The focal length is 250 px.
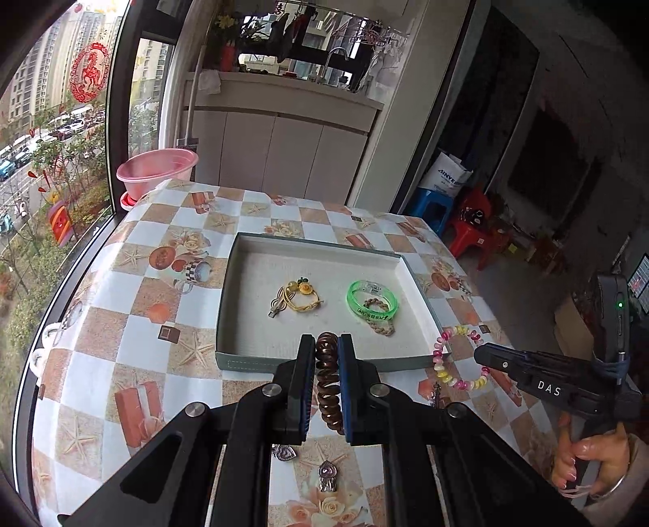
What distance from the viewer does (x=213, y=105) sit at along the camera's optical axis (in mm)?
1061

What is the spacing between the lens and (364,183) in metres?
1.485

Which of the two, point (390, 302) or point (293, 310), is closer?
point (293, 310)

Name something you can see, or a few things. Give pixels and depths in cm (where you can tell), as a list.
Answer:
- pink basin (156, 170): 93.0 cm
- clip (276, 304): 31.7 cm
- green bangle (371, 302)
- beige braided band (383, 330)
- brown spiral hair tie (327, 381)

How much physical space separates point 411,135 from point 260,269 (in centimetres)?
138.9

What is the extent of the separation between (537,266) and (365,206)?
3062 mm

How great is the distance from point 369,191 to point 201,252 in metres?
1.362

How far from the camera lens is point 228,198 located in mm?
501

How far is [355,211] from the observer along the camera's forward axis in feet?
2.016

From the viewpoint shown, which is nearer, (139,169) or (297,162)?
(139,169)

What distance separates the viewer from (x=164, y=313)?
0.255 meters

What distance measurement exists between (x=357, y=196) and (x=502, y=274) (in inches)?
65.20

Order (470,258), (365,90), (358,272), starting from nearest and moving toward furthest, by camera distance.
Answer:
(358,272) → (365,90) → (470,258)

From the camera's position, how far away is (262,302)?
321 mm

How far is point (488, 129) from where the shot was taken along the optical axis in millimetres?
1543

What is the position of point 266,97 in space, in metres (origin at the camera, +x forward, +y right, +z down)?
(1.105, -0.341, -1.006)

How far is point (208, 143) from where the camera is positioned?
121.9 centimetres

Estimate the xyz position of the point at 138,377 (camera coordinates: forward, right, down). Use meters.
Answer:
(0.188, -0.194, 0.103)
